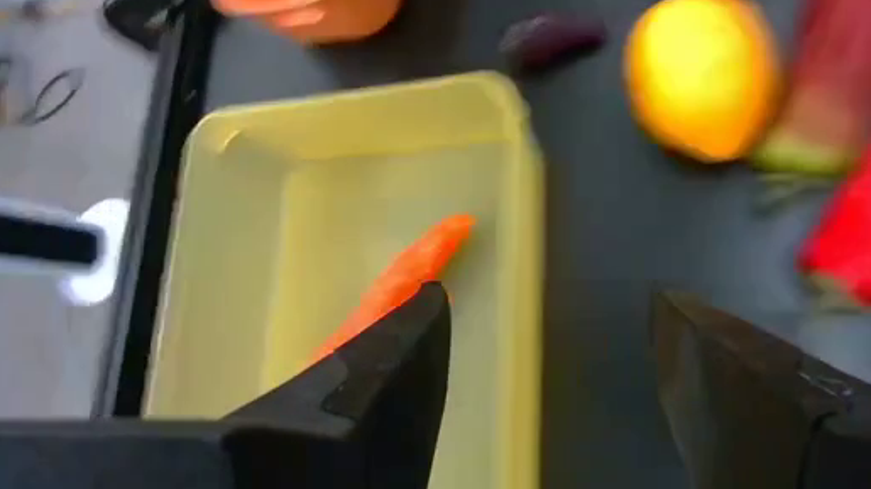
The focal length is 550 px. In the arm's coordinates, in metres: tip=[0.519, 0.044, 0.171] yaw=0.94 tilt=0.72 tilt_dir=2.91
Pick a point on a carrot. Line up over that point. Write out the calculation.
Carrot: at (418, 264)
Going straight down, the gripper lands at: (635, 348)
Gap right in the picture ≈ -0.103 m
Gap up in the picture ≈ 0.041 m
Picture right, in the arm's axes = (cos(yaw), sin(yaw)) = (cos(0.94), sin(0.94)) = (0.590, 0.808)
Picture up, in the arm's axes = (-sin(yaw), cos(yaw)) = (-0.808, 0.590)
Move = gap right × picture right + gap up × picture up = -0.103 × (0.590, 0.808) + 0.041 × (-0.808, 0.590) = (-0.094, -0.059) m
Goal = tip + move = (0.519, 0.044) + (-0.094, -0.059) = (0.425, -0.015) m
Length of the move = √((-0.094)² + (-0.059)²) = 0.111 m
Lined up before the move (within 0.02 m)? 0.111 ≥ 0.02, so no
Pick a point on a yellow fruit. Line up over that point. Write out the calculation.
Yellow fruit: at (701, 63)
Going straight down, the gripper lands at: (635, 348)
Gap right in the picture ≈ 0.039 m
Gap up in the picture ≈ 0.109 m
Picture right, in the arm's axes = (cos(yaw), sin(yaw)) = (cos(0.94), sin(0.94)) = (0.590, 0.808)
Picture up, in the arm's axes = (-sin(yaw), cos(yaw)) = (-0.808, 0.590)
Move = gap right × picture right + gap up × picture up = 0.039 × (0.590, 0.808) + 0.109 × (-0.808, 0.590) = (-0.065, 0.096) m
Goal = tip + move = (0.519, 0.044) + (-0.065, 0.096) = (0.454, 0.140) m
Length of the move = √((-0.065)² + 0.096²) = 0.116 m
Lined up before the move (within 0.02 m)? 0.116 ≥ 0.02, so no
